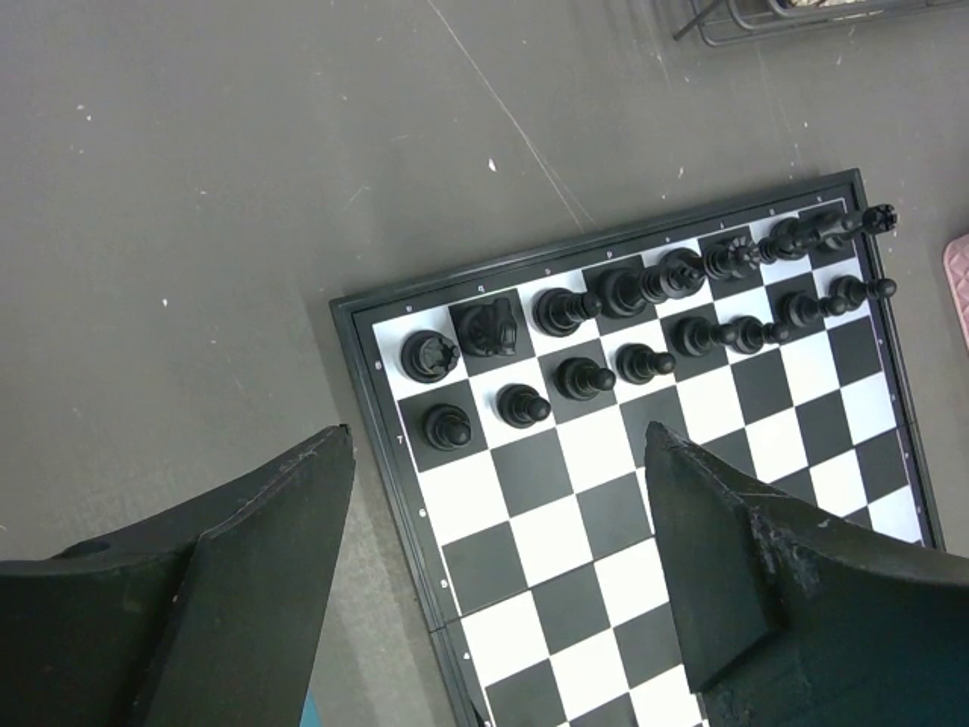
<question>Which side of the pawn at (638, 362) do I nudge, right or left, so it ends up closer to the middle of the image?</question>
<answer>Right</answer>
<question>From the camera's view, is it false that the pawn is to the left of the gripper?</question>
<answer>Yes</answer>
